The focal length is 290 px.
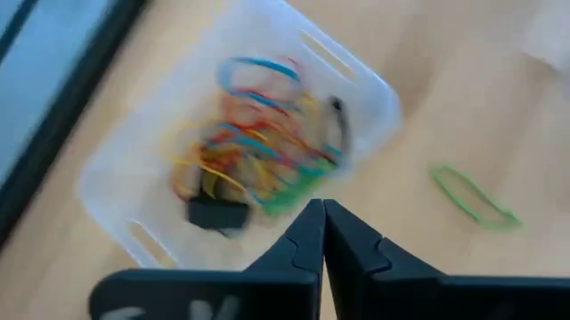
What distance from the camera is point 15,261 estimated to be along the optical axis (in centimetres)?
27.7

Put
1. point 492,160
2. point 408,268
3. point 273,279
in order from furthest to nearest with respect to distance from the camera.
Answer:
point 492,160 > point 408,268 > point 273,279

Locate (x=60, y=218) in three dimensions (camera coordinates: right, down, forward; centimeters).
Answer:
(-22.1, 5.3, 27.7)

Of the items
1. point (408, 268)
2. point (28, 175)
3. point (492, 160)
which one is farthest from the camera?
point (28, 175)

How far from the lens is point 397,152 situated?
0.837 feet

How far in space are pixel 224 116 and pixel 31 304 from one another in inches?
10.08

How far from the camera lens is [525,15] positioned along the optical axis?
0.840 feet

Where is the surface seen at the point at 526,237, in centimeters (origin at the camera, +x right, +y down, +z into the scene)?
(20.0, 6.2, 23.9)

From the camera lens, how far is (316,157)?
0.852ft

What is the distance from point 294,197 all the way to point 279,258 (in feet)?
0.640

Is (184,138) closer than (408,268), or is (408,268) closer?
(408,268)

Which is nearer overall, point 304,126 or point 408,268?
point 408,268

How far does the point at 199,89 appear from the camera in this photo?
277mm

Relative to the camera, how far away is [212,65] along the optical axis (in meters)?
0.278

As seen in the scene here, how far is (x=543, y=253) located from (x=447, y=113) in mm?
140

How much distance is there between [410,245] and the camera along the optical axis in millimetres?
246

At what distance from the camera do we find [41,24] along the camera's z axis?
11.62 inches

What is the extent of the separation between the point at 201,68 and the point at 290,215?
0.164 m

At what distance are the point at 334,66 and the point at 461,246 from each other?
194mm

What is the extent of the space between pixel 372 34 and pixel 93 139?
28.8cm

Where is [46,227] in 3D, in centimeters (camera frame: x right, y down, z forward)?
(-23.4, 6.2, 27.7)

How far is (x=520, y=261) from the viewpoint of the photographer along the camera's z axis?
0.237 meters

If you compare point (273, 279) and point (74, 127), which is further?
point (74, 127)
